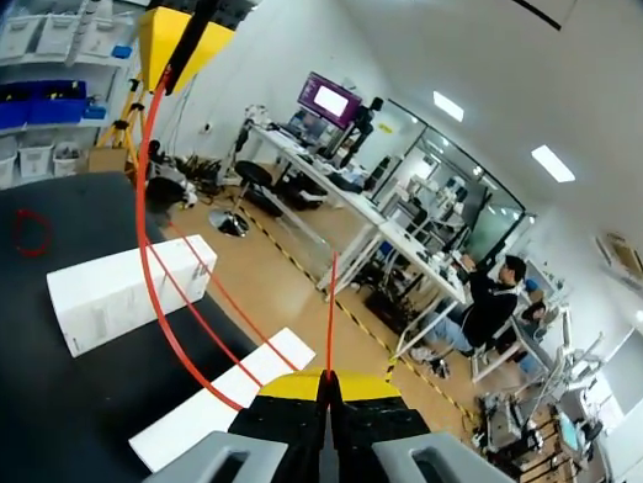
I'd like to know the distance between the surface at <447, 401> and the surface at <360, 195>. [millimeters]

1949 mm or so.

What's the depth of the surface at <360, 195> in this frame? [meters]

2.132 m from the camera.

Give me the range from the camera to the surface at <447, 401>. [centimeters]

The camera is 173.2 cm from the surface at <447, 401>.

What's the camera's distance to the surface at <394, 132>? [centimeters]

Somewhere near 540.4 cm.

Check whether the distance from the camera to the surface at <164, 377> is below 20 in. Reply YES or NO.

YES.

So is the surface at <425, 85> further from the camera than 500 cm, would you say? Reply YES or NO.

NO.

